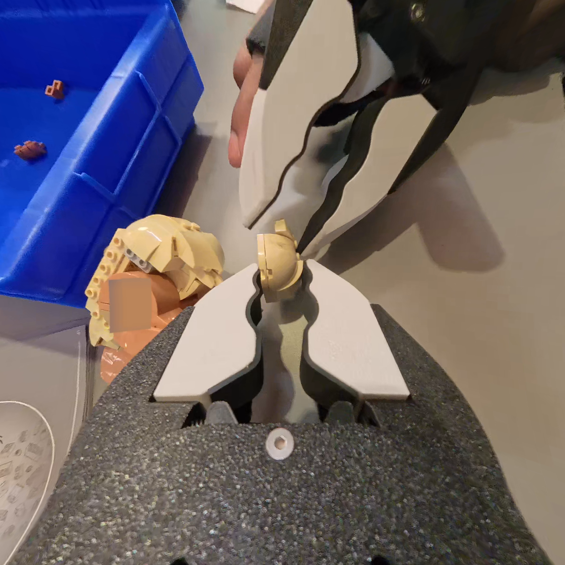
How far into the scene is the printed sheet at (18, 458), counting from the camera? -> That's 5.7 inches.
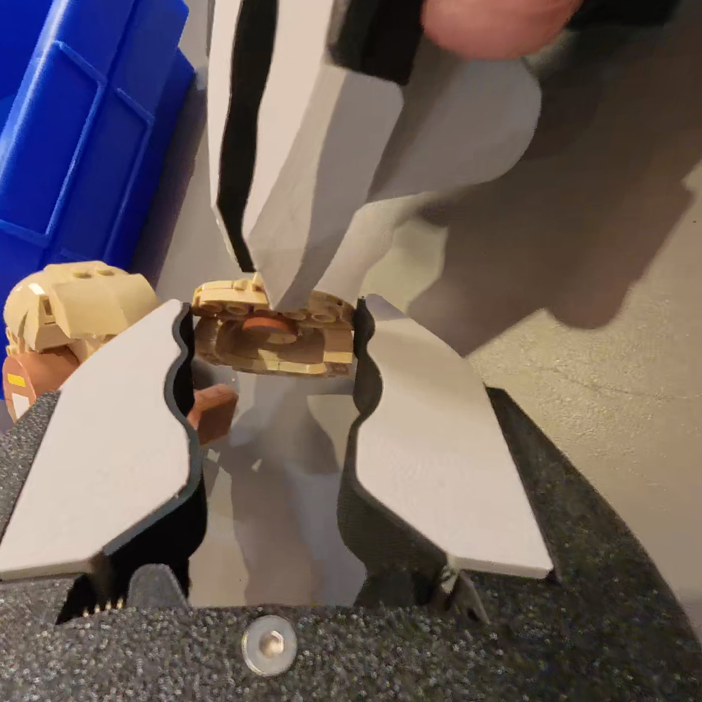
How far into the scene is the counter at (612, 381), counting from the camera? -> That's 5.0 inches.
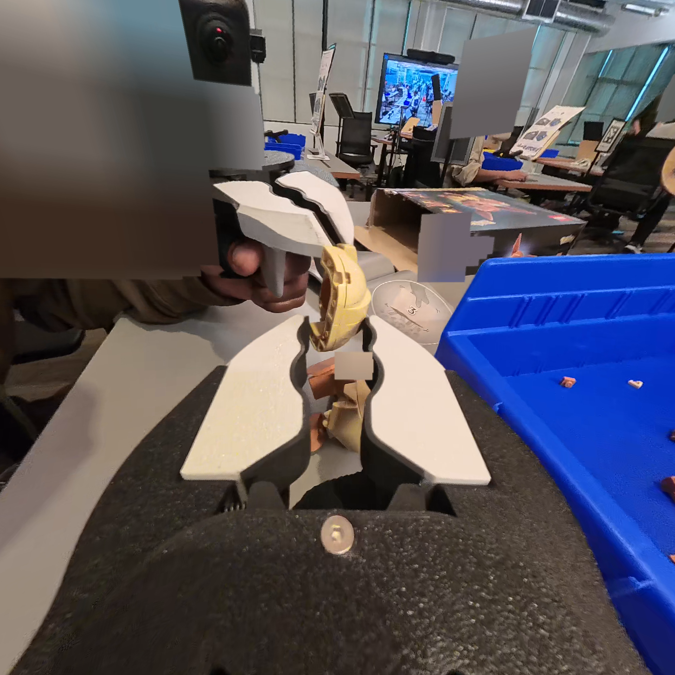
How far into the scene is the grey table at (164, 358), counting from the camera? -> That's 10.6 inches.
